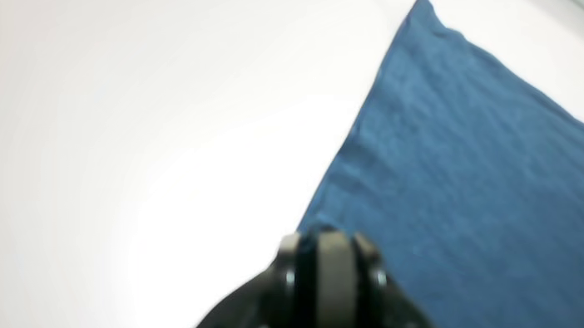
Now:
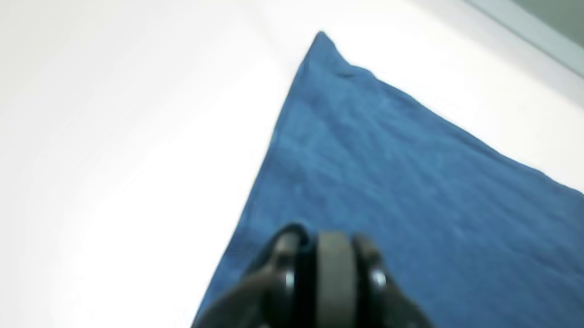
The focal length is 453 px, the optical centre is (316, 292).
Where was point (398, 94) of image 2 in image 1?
[484, 55]
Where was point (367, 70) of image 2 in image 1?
[458, 32]
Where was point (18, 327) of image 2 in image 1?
[184, 178]
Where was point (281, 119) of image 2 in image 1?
[385, 61]
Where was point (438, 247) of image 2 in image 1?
[511, 182]
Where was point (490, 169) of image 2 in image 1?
[563, 129]
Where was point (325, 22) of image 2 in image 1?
out of view
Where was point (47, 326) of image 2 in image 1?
[204, 181]
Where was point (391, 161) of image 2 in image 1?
[475, 108]
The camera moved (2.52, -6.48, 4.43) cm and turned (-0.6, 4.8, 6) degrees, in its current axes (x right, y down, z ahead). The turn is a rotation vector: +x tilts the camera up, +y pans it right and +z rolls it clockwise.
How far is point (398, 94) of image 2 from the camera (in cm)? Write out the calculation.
Same point in image 1: (484, 55)
Lens distortion: small
With the camera's turn undone = (484, 55) rotated by (0.6, -4.8, -6) degrees = (418, 41)
Disparity in y = 41 − 94 = -53 px
Pixels from centre = 41 − 292 = -251 px
Depth = (focal length × move down − pixels from centre × move ahead) / disparity = (453 × (-6.48) − (-251) × 4.43) / (-53) = (-2935.44 − (-1111.93)) / (-53) = -1823.51 / (-53) = 34.4 cm
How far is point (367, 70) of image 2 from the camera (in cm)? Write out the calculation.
Same point in image 1: (458, 32)
Lens distortion: small
With the camera's turn undone = (458, 32) rotated by (0.6, -4.8, -6) degrees = (391, 20)
Disparity in y = 20 − 70 = -50 px
Pixels from centre = 20 − 292 = -272 px
Depth = (focal length × move down − pixels from centre × move ahead) / disparity = (453 × (-6.48) − (-272) × 4.43) / (-50) = (-2935.44 − (-1204.96)) / (-50) = -1730.48 / (-50) = 34.6 cm
